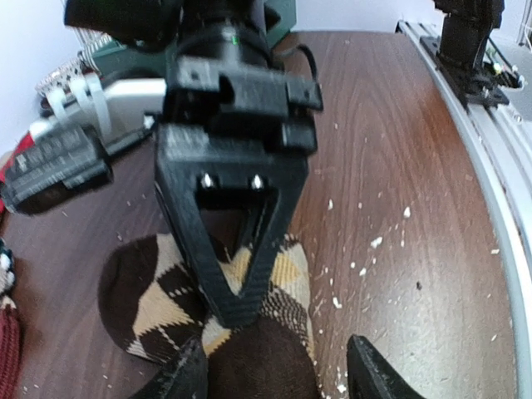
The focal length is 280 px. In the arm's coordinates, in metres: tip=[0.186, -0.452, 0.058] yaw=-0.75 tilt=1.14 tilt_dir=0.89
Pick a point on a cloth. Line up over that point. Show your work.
Cloth: pixel (152, 309)
Going straight down, the gripper lands at: (277, 352)
Error right in the picture ≈ -0.066 m
Error up in the picture ≈ 0.021 m
Picture right, in the arm's axes = (cos(yaw), sin(yaw)) = (cos(-0.75), sin(-0.75)) = (0.732, -0.682)
Picture up, in the arm's axes = (-sin(yaw), cos(yaw)) = (0.682, 0.732)
Move = error right × picture right + error up × picture up = -0.066 × (0.732, -0.682) + 0.021 × (0.682, 0.732) = (-0.034, 0.060) m
Goal = tip + move = (0.186, -0.452) + (-0.034, 0.060) = (0.152, -0.392) m
Distance to move = √((-0.034)² + 0.060²) = 0.069 m
Lined up before moving (within 0.02 m)? 0.069 ≥ 0.02, so no
